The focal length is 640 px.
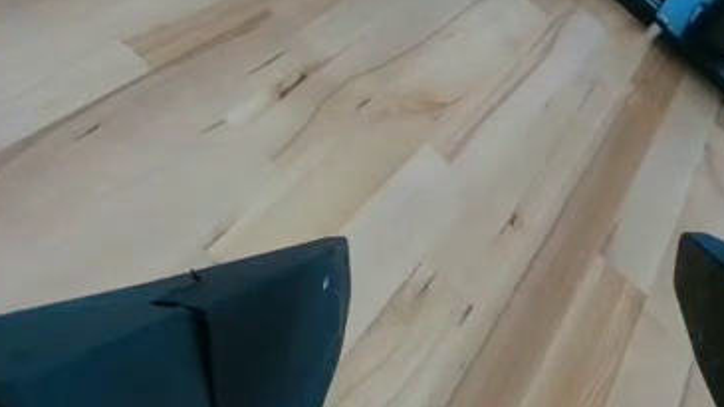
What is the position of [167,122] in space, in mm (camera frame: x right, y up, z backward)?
(-98, 42, -344)

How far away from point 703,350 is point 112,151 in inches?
11.47

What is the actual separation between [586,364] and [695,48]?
0.369 m

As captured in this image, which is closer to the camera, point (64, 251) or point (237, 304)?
point (237, 304)

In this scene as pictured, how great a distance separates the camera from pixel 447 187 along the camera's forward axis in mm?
390

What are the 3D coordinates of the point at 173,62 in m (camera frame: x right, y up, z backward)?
(-0.101, 0.077, -0.364)

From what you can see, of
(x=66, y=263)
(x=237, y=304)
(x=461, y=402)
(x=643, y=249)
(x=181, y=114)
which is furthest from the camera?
(x=643, y=249)

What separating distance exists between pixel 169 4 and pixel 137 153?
0.343 feet

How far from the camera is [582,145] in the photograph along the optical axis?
45.9 cm

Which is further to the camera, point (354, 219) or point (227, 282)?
point (354, 219)

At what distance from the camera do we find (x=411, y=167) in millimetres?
389

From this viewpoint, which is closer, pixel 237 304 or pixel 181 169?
pixel 237 304

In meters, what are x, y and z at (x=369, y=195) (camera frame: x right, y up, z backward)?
(0.006, 0.005, -0.367)

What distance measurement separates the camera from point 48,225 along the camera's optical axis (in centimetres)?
29.8

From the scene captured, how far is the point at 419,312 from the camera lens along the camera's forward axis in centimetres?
34.0

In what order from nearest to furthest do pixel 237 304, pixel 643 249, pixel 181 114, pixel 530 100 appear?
pixel 237 304, pixel 181 114, pixel 643 249, pixel 530 100

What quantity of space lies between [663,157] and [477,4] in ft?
0.640

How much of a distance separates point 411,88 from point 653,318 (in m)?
0.217

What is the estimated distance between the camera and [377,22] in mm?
443

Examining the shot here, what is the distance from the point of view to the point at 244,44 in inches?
15.34

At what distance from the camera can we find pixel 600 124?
479 mm

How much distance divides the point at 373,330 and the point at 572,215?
17.0 centimetres

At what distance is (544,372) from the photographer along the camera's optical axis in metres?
0.349
